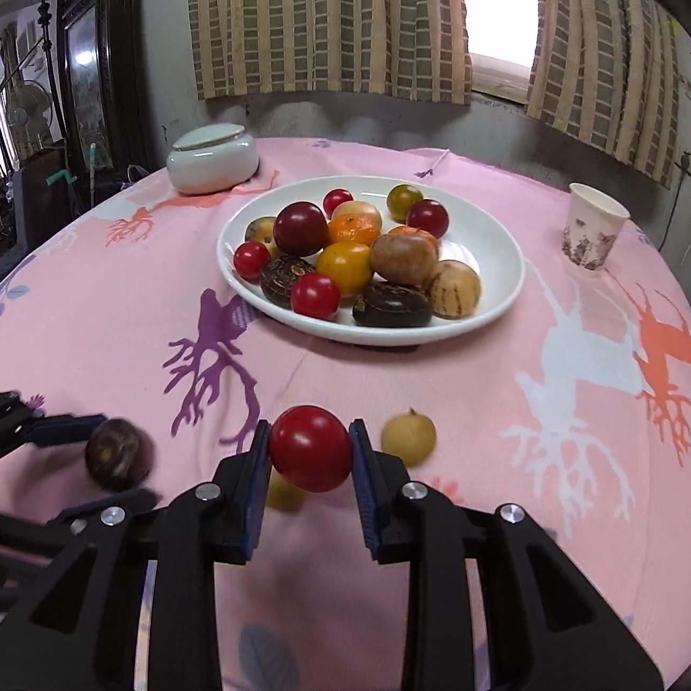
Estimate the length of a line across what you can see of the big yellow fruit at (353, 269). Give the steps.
True span: about 3.6 cm
Opposite edges: (329, 245), (368, 284)
Apparent span = sqrt((368 - 329)^2 + (284 - 245)^2) = 55 px
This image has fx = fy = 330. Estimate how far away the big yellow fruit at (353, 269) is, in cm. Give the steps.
Distance = focal length * true span / apparent span = 330 * 3.6 / 55 = 21.6 cm
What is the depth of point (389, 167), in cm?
41.5
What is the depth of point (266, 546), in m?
0.131
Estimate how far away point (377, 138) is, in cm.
85.6
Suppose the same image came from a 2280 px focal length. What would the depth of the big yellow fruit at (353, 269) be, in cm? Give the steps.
Distance = focal length * true span / apparent span = 2280 * 3.6 / 55 = 149.2 cm
